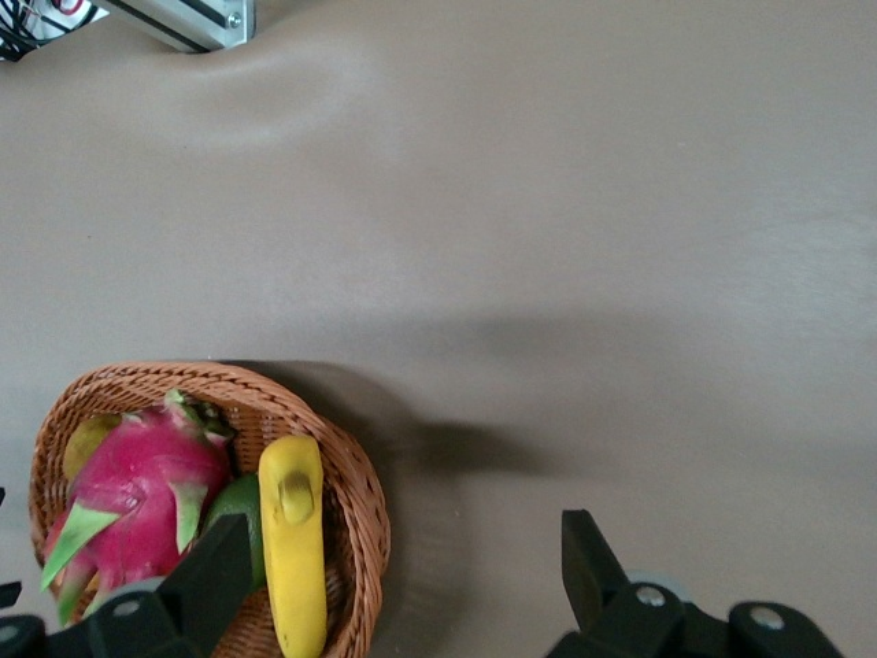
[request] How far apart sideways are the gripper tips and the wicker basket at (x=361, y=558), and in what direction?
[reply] left by 3.6 cm
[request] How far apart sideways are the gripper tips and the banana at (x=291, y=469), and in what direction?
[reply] left by 7.0 cm
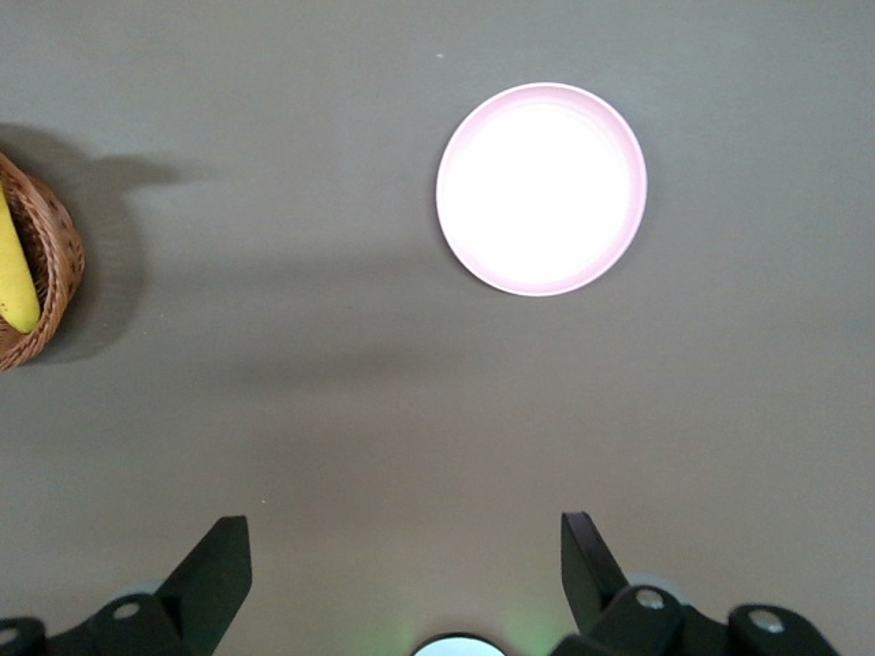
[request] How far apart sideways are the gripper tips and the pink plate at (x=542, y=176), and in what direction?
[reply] right by 11.2 cm
